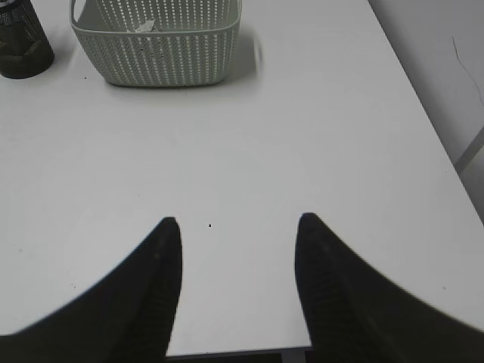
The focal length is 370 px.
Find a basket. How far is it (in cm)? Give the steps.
Pixel: (159, 41)
Endpoints: (80, 43), (236, 43)
Size in pixels = 236 − 80 = 156 px
Physical size ≈ 18.4 cm
Distance = focal length × physical size / size in pixels = 370 × 18.4 / 156 = 43.6 cm
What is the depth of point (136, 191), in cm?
39.5
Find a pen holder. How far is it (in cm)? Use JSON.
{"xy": [19, 38], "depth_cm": 47.8}
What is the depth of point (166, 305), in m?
0.10
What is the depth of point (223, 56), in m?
0.46
